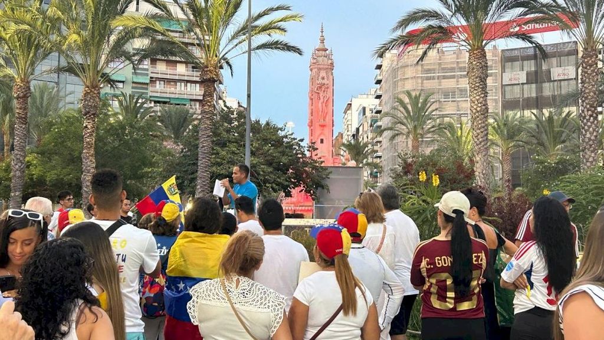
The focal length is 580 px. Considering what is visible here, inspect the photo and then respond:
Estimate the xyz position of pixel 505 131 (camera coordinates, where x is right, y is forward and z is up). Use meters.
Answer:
(14.89, 42.44, 2.79)

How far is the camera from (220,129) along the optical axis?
28.2m

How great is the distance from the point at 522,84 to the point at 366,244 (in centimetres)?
5961

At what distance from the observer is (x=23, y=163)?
23.4m

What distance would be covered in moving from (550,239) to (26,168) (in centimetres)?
3764

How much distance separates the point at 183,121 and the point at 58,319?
167 feet

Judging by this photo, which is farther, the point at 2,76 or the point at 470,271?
the point at 2,76

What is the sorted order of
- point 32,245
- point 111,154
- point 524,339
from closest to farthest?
point 32,245, point 524,339, point 111,154

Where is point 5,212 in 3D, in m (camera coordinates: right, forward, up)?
(-1.58, 3.08, -0.22)

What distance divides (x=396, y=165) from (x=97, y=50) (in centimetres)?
4746

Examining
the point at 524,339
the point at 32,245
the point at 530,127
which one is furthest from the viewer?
the point at 530,127

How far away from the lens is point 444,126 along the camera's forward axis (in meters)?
44.6

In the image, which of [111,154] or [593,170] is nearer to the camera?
[593,170]

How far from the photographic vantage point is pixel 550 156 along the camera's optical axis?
40469 millimetres

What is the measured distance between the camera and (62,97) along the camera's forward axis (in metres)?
46.0

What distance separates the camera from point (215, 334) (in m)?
3.18

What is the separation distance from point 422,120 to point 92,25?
27.3 m

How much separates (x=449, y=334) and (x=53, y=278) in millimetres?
2782

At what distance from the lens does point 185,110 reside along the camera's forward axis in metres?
52.6

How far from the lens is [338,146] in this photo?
6562 centimetres

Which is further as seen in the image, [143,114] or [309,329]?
[143,114]

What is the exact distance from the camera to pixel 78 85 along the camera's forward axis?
58094mm

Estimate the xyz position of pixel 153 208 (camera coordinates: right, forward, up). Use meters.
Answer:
(-1.76, 6.88, -0.45)
